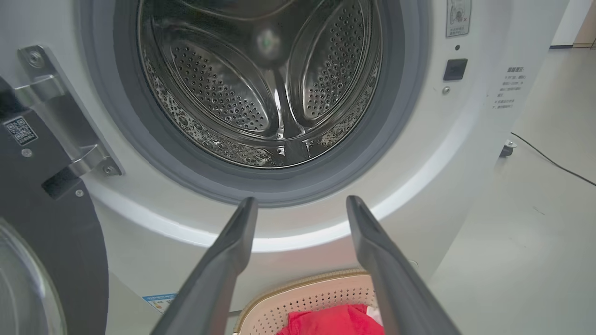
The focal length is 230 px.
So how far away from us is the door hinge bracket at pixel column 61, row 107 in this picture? About 17 centimetres
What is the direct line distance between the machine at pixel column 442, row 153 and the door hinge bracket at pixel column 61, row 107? About 36 centimetres
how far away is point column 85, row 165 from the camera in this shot About 19 centimetres
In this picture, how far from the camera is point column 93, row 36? About 15 centimetres
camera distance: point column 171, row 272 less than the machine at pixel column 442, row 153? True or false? False
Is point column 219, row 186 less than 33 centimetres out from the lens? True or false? True
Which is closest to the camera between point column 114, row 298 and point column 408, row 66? Point column 408, row 66
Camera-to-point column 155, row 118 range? About 22 centimetres
